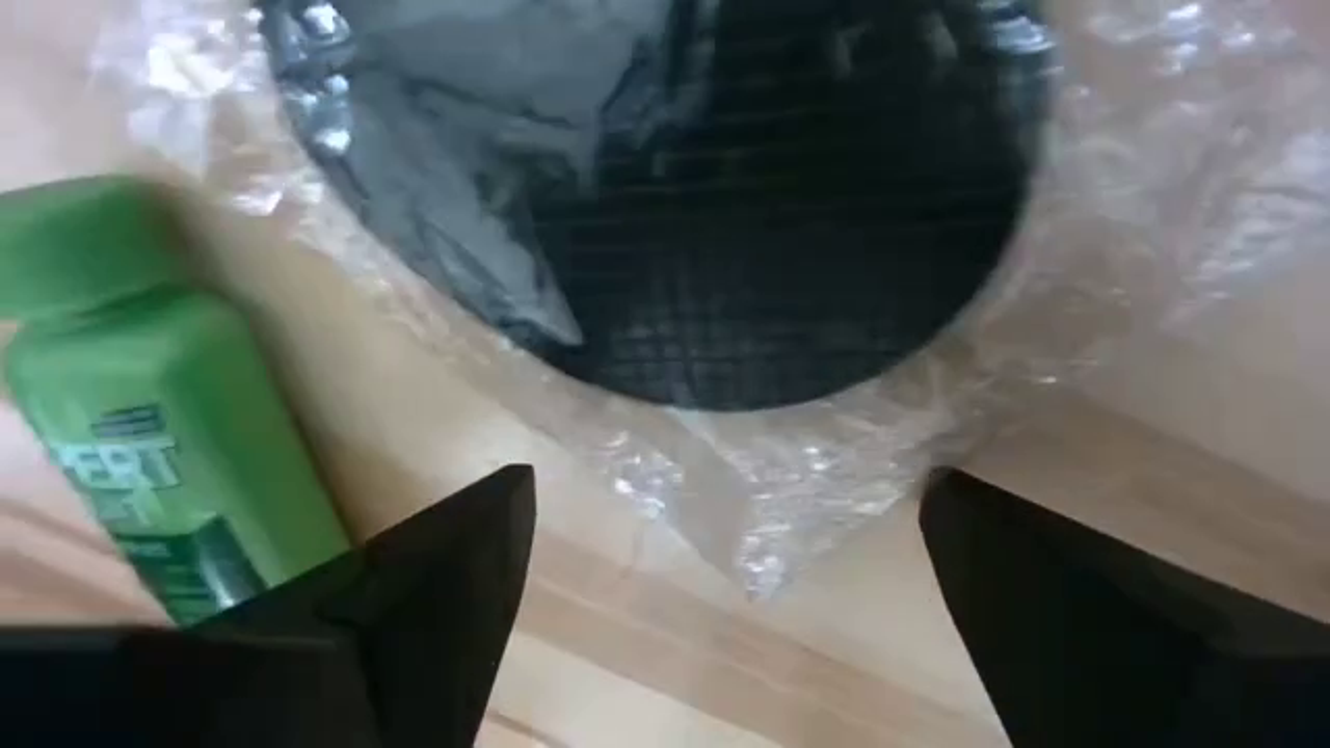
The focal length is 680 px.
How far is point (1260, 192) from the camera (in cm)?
7.7
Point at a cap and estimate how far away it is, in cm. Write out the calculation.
Pixel: (86, 256)
Opposite edges: (72, 182), (93, 309)
Size in pixels = sqrt((93 - 72)^2 + (309 - 182)^2) = 129 px
Physical size: about 2.0 cm
Depth = focal length * physical size / size in pixels = 680 * 2.0 / 129 = 10.5 cm
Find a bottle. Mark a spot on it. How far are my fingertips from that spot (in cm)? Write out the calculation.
Where the fingertips would meet: at (730, 492), depth: about 10.9 cm
Bottle: at (140, 385), depth: about 10.6 cm
Ahead = object depth - fingertip depth = 10.6 - 10.9 = -0.3 cm
Right of the fingertips: about -9.4 cm
Down from the fingertips: about -1.7 cm
Straight-line distance = sqrt(ahead^2 + right^2 + down^2) = sqrt((-0.3)^2 + (-9.4)^2 + (-1.7)^2) = 9.6 cm
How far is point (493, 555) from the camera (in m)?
0.09
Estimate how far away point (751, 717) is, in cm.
15.5
